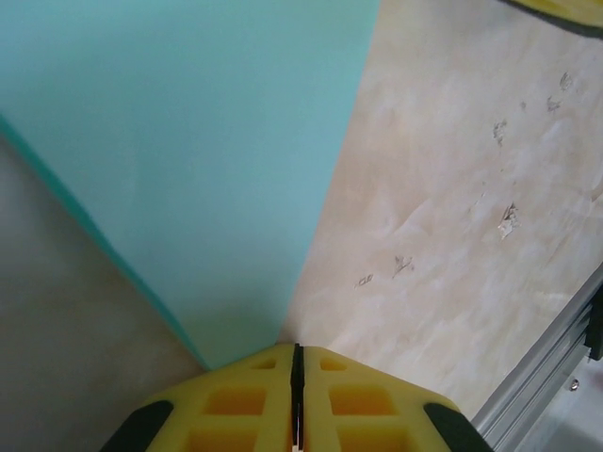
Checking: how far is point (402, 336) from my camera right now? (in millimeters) Point (402, 336) sits about 123 mm away.
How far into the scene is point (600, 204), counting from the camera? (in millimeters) Somewhere near 209 mm.
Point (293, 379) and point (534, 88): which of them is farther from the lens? My answer is point (534, 88).
